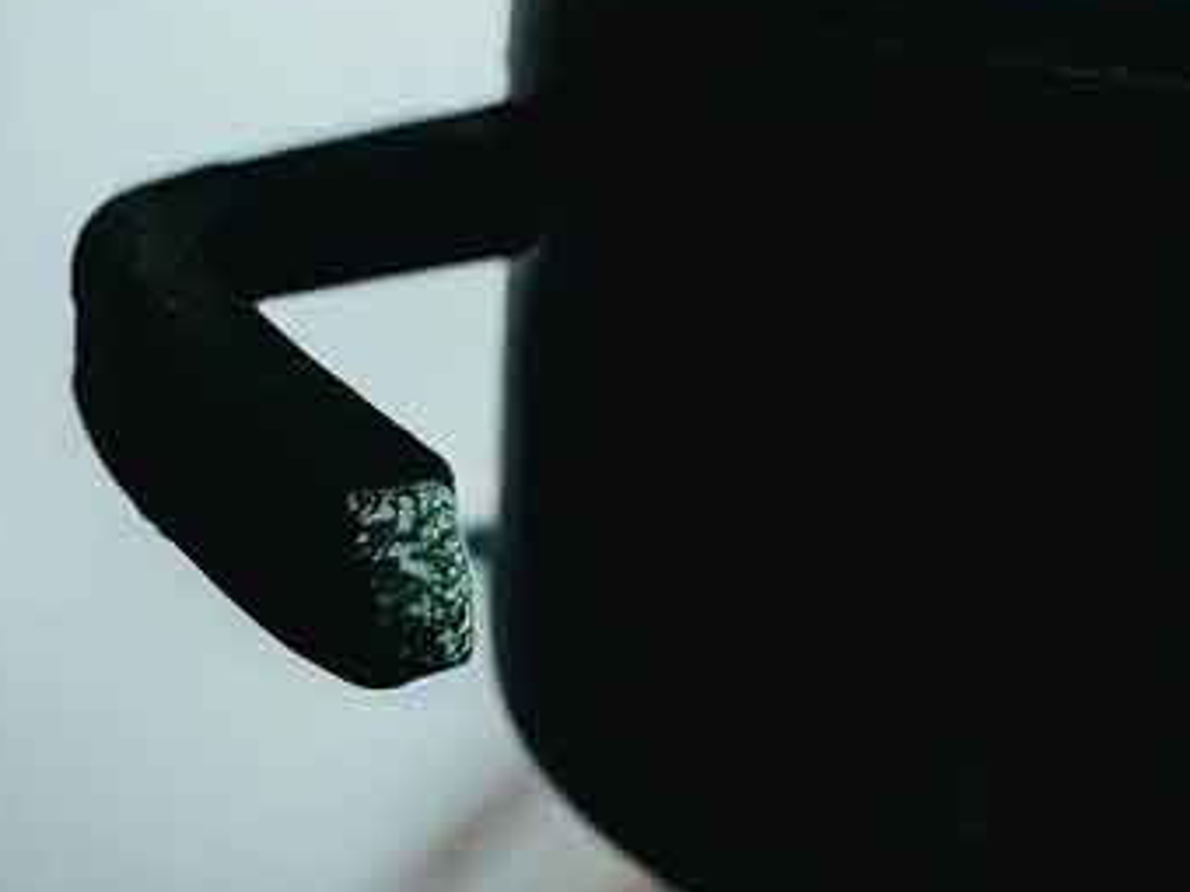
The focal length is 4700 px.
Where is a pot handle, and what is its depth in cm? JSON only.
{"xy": [285, 414], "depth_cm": 51.1}
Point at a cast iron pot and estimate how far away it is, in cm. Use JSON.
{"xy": [1083, 397], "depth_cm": 53.6}
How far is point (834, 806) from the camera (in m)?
0.56
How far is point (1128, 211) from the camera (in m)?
0.53
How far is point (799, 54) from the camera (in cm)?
53.2
